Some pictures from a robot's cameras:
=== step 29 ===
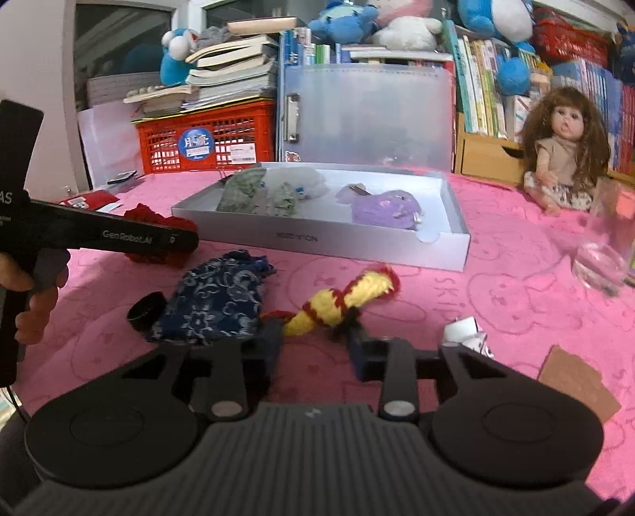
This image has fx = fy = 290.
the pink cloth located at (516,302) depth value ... 19.3 cm
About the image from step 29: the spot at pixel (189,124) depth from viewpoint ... 59.6 cm
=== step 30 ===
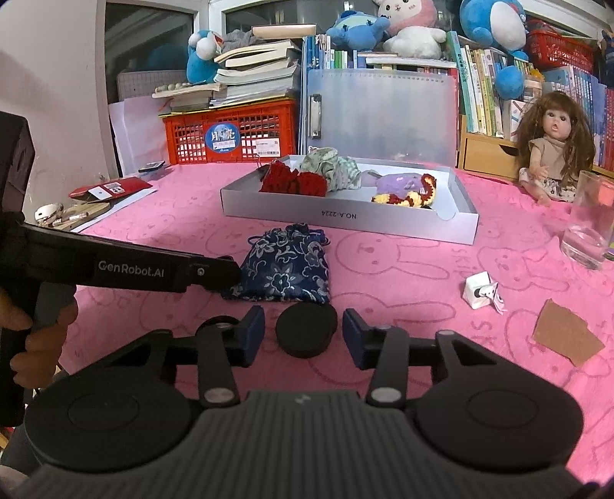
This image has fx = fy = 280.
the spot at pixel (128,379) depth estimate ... 5.5 cm
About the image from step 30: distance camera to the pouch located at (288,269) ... 19.9 cm
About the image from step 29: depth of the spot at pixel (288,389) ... 14.5 cm
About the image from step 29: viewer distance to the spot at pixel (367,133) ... 52.7 cm
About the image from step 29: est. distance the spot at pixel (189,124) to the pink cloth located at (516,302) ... 69.0 cm
